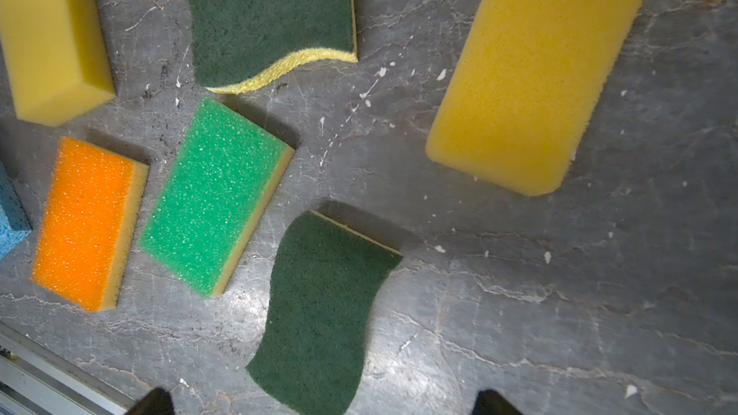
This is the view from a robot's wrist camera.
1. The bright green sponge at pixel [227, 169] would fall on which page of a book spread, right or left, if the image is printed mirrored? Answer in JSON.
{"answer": "right"}
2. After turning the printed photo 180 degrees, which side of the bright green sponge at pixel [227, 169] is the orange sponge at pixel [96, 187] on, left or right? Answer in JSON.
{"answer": "right"}
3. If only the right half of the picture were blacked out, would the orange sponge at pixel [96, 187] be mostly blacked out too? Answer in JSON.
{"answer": "no"}
